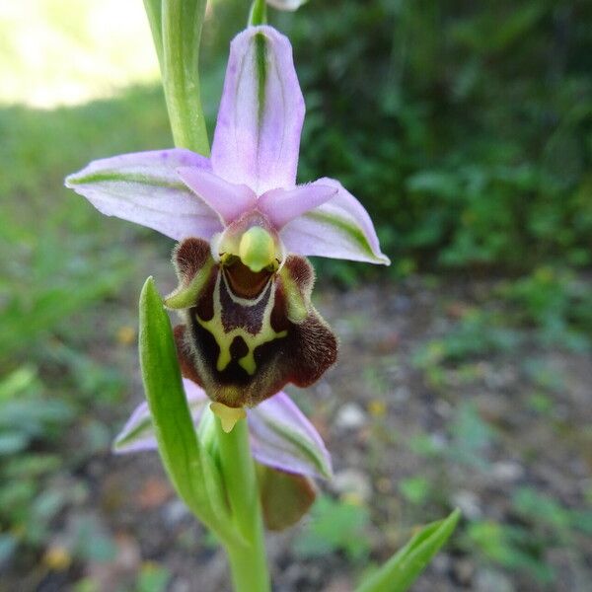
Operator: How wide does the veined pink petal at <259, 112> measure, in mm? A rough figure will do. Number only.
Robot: 6
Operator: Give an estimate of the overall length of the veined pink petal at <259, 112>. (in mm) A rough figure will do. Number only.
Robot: 13
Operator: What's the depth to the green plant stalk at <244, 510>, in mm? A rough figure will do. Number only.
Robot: 83
